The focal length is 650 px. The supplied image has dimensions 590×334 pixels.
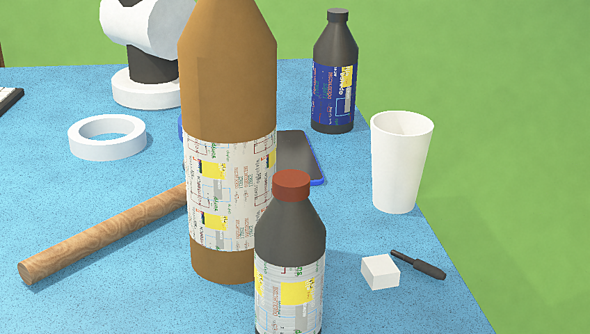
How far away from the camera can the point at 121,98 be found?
3.383 ft

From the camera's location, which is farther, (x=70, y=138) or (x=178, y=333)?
(x=70, y=138)

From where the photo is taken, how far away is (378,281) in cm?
64.1

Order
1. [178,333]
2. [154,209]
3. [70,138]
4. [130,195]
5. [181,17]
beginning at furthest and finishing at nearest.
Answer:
[181,17], [70,138], [130,195], [154,209], [178,333]

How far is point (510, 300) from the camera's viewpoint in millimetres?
1633

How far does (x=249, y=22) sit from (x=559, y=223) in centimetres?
166.1

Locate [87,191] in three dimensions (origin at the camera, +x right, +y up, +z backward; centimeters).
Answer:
(-25.5, -3.0, -80.3)

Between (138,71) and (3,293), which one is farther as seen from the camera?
(138,71)

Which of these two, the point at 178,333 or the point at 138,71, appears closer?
the point at 178,333

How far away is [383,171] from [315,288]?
0.24 m

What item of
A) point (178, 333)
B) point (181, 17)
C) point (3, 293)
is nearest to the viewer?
point (178, 333)

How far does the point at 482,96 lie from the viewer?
2.87 metres

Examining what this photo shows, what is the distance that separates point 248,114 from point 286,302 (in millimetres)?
163

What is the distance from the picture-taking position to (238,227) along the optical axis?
618 millimetres

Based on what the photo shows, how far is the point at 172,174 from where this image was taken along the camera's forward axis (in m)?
0.85

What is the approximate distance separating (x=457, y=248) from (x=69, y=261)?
136.5 centimetres

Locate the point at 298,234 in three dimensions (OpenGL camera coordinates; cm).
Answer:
(0.2, -5.3, -51.0)

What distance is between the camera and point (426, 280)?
0.66 m

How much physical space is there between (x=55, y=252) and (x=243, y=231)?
7.58 inches

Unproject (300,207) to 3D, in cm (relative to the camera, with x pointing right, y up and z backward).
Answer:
(0.4, -3.2, -51.1)

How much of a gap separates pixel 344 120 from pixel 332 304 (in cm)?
39.0

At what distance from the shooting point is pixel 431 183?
216.1 cm

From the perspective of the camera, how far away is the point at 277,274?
522 millimetres
